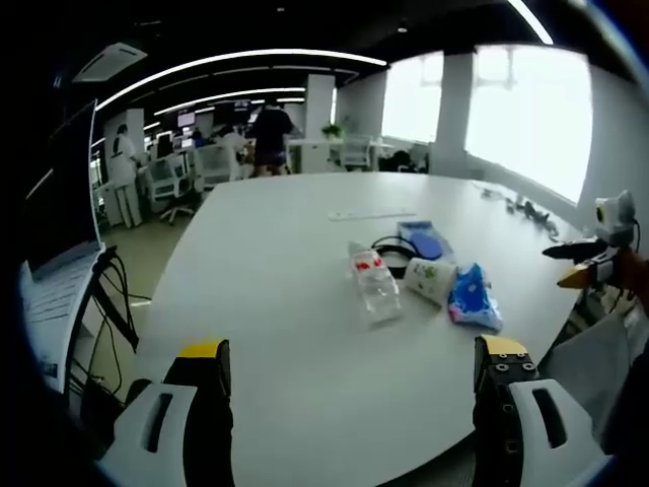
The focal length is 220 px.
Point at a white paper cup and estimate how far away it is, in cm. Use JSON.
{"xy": [429, 280], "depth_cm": 33.2}
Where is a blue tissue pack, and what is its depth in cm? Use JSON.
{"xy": [472, 298], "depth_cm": 33.4}
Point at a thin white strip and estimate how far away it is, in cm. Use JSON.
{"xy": [370, 215], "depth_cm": 64.9}
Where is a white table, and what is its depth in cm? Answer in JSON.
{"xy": [274, 264], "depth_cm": 41.7}
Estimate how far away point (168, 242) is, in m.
1.701
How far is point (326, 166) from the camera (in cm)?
319.8
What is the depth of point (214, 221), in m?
0.567
